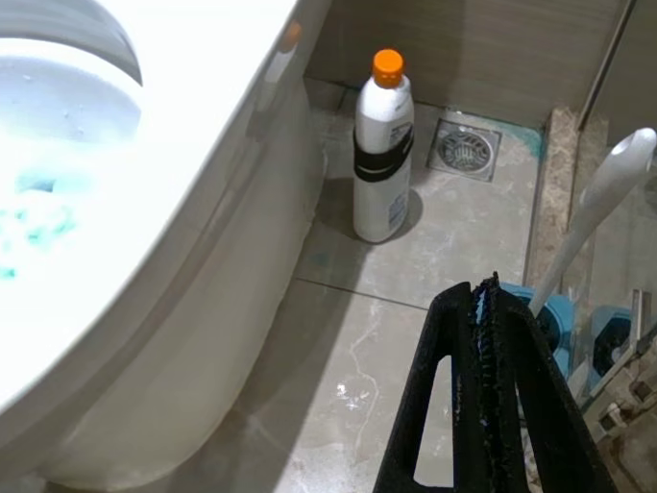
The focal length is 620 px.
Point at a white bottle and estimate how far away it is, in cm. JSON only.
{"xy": [386, 102], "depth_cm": 66.2}
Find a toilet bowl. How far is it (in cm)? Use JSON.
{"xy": [61, 160], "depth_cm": 54.9}
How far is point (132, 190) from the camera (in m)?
0.375
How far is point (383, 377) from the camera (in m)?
0.774
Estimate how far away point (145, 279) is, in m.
0.366
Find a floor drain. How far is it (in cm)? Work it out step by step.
Position in the image: (467, 145)
Opposite edges: (433, 144), (494, 157)
Size in pixels = sqrt((494 - 433)**2 + (157 - 144)**2) = 62 px
True size ~ 9.7 cm
Depth = focal length * true size / size in pixels = 620 * 9.7 / 62 = 97.0 cm
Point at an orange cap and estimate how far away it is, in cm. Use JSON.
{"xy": [386, 63], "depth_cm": 63.8}
